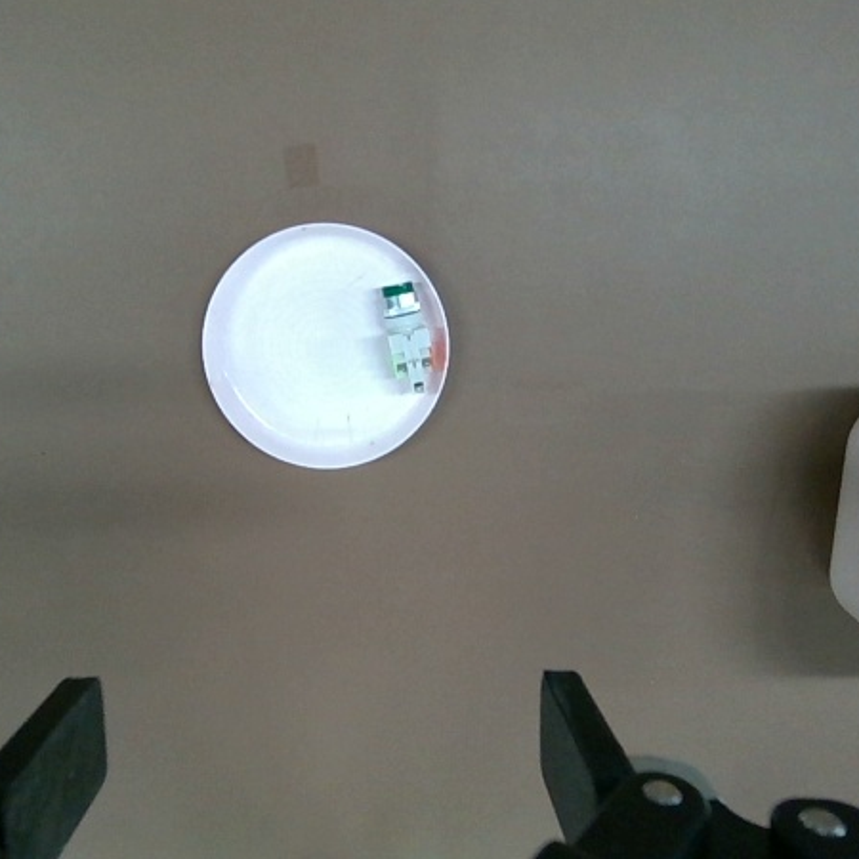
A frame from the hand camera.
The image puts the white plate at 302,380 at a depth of 574 millimetres.
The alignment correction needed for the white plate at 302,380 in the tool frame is 46 millimetres left and 48 millimetres up.
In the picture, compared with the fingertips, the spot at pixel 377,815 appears lower.
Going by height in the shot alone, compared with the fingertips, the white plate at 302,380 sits higher.
